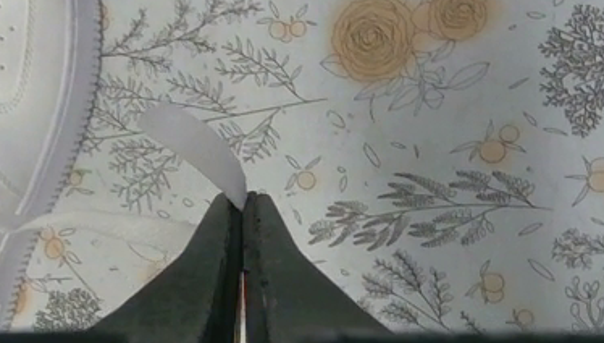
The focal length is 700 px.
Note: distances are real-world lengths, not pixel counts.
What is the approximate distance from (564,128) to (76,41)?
24.2 centimetres

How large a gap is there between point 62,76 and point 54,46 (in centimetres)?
1.6

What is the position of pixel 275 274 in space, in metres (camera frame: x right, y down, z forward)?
(-0.004, 0.014, 0.100)

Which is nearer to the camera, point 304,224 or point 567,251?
point 567,251

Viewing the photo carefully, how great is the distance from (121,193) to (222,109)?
74 mm

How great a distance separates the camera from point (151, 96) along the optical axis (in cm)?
37.1

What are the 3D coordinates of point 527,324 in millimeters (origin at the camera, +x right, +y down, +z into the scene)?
(101, 69, 331)

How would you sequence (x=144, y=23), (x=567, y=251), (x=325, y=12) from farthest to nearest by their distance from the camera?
(x=144, y=23), (x=325, y=12), (x=567, y=251)

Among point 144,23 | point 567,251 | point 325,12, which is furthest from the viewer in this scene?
point 144,23

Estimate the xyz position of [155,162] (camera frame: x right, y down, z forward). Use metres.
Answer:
(-0.079, -0.005, 0.372)

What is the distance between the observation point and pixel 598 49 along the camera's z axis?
12.54 inches

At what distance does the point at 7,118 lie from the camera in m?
0.336

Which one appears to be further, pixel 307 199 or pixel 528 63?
pixel 307 199

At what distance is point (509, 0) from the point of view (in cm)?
32.6

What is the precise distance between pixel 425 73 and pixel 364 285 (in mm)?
106

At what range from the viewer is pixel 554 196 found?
0.326 meters

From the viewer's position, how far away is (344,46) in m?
0.345

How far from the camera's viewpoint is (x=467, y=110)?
333 millimetres

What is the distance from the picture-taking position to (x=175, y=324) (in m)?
0.081

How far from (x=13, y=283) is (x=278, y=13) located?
0.686 feet

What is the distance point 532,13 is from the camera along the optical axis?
0.324m

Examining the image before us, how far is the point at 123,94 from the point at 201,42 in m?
0.053

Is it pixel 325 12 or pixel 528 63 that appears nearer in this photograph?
pixel 528 63
